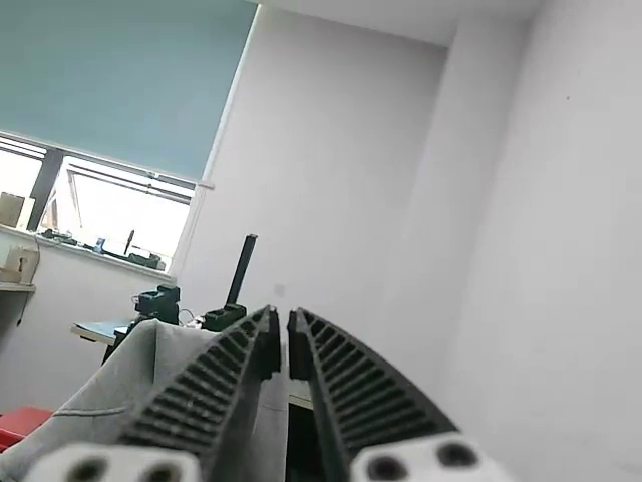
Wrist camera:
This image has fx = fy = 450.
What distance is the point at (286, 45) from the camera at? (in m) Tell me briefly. Looks like 2.22 m.
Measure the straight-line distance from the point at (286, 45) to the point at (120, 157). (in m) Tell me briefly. They're about 0.99 m apart.
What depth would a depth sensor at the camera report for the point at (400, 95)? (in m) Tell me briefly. The camera is 2.08 m from the point at (400, 95).
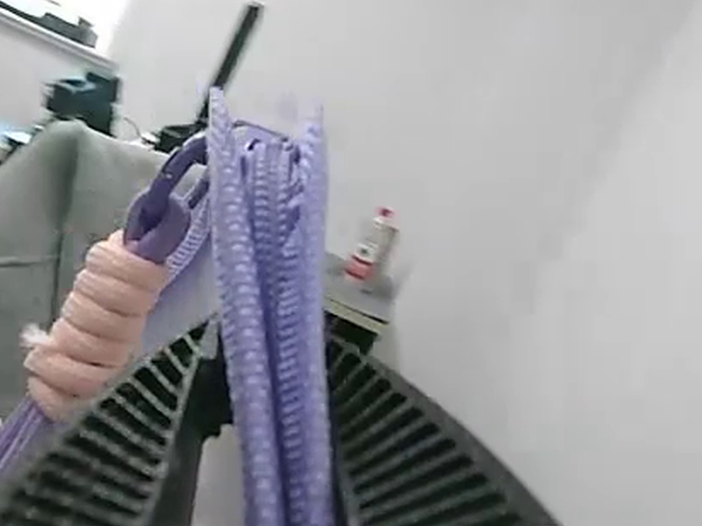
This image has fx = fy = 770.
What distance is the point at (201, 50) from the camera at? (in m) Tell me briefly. Looks like 1.90 m.
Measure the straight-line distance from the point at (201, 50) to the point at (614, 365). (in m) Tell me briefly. They're about 1.29 m apart.
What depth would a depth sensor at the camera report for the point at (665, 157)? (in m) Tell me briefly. The camera is 1.20 m from the point at (665, 157).
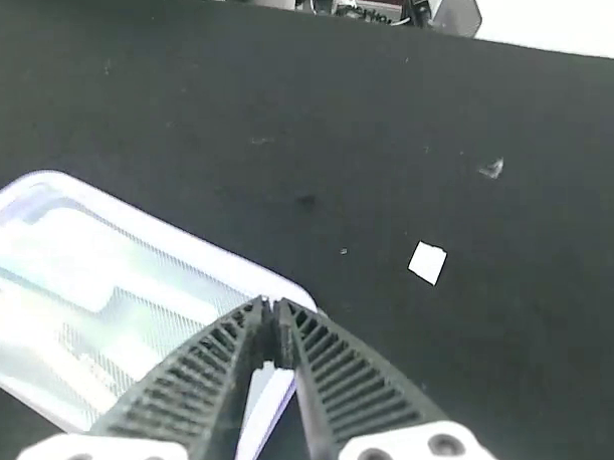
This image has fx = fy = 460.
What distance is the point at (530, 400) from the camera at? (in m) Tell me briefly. Looks like 0.27 m.
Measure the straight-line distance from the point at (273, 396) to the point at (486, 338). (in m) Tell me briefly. They're about 0.14 m apart.
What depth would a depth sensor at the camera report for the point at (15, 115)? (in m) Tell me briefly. The camera is 0.33 m from the point at (15, 115).
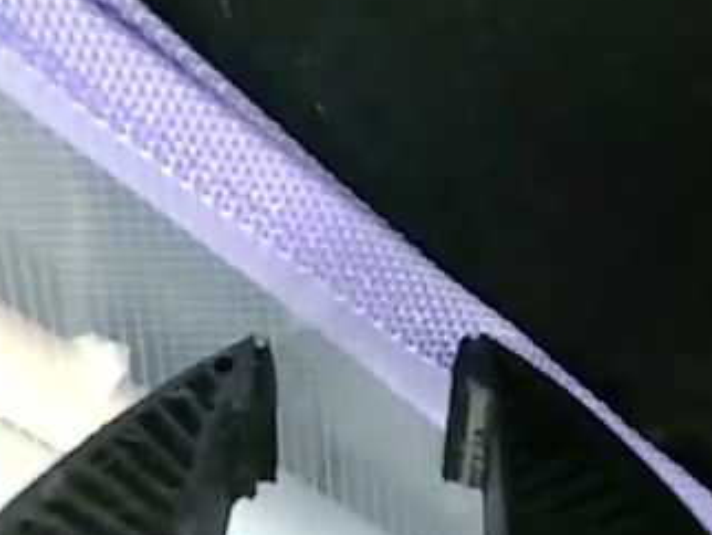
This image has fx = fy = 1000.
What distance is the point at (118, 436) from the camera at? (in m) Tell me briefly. Looks like 0.12 m.
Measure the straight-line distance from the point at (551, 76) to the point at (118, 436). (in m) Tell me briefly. They're about 0.07 m apart.
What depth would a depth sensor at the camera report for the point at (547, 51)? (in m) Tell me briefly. The camera is 0.13 m from the point at (547, 51).
